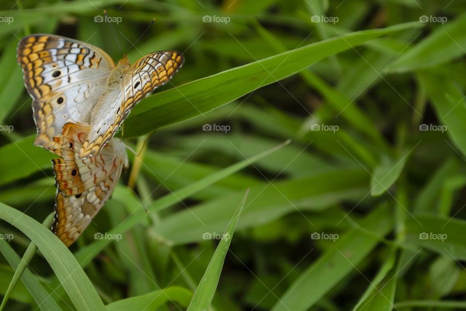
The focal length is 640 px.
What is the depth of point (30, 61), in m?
0.20
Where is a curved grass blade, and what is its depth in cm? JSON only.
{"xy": [238, 83], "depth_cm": 18.8}
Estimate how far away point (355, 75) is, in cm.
25.6
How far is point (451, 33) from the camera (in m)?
0.23
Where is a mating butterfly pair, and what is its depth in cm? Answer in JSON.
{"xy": [85, 117], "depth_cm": 19.6}
